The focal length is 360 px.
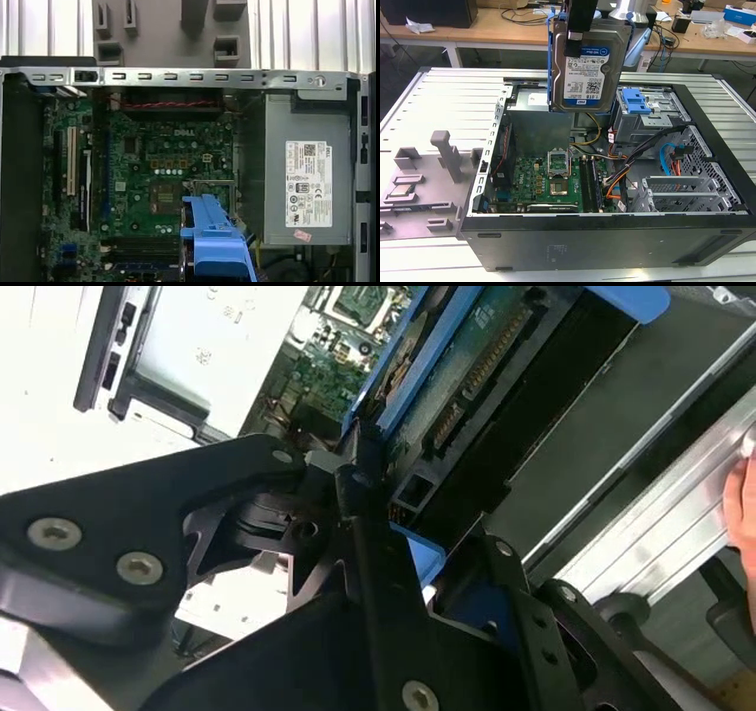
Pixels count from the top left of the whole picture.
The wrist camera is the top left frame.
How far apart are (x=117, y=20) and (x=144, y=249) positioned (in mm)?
300

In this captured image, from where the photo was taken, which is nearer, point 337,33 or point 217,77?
point 217,77

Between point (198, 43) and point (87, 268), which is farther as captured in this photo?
point (198, 43)

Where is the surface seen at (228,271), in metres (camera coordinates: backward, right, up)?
(-0.121, 0.014, -0.044)

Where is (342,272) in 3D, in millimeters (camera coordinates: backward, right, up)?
(-320, 140, -119)

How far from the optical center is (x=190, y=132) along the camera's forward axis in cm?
46.1

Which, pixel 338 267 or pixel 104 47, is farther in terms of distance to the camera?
pixel 104 47

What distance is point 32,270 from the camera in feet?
1.36

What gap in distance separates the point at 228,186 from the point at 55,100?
0.25 m

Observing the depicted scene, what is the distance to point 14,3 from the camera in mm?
484

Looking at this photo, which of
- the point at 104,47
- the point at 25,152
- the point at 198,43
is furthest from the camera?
the point at 198,43

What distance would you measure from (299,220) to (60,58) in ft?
0.87

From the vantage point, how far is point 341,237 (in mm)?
319

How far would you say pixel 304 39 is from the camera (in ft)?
1.61

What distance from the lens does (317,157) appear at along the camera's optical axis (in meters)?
0.32

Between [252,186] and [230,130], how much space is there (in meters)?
0.11

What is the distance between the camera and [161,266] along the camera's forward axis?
0.44 m

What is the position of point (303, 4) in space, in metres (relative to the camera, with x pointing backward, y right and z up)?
(-0.494, 0.159, 0.189)

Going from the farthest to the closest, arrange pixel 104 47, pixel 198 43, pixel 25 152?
pixel 198 43, pixel 104 47, pixel 25 152

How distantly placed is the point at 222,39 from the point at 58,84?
0.729 ft

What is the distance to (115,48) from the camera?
454 millimetres

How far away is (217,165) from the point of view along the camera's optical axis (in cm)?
45.9

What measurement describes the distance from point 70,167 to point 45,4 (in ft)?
0.74
